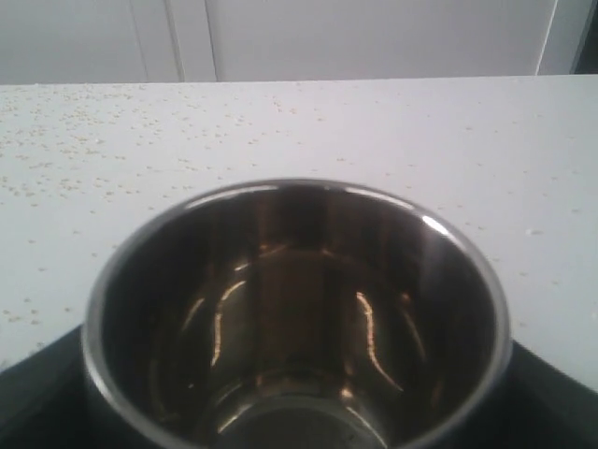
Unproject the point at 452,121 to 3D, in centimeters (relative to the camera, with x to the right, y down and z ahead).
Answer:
(10.0, -5.4, 29.9)

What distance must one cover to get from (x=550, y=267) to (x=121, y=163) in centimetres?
22.8

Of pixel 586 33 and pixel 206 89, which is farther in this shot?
pixel 586 33

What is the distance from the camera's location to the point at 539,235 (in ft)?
0.70

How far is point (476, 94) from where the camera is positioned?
1.080 feet

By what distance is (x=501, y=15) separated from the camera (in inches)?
28.98

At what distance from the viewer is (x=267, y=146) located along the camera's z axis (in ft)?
0.92

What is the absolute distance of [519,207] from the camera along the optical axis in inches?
9.01

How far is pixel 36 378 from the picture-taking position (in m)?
0.07

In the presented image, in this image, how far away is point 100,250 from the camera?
0.21 m

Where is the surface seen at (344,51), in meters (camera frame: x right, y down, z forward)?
(0.078, -0.258, 0.781)

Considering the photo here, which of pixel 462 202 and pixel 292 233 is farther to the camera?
pixel 462 202

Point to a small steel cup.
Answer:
(297, 310)

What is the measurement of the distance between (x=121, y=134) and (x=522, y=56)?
0.71 metres

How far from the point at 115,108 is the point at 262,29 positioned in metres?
0.50

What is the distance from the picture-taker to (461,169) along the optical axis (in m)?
0.26

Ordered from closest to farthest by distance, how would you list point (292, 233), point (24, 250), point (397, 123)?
point (292, 233) < point (24, 250) < point (397, 123)

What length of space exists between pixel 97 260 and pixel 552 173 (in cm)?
23.5
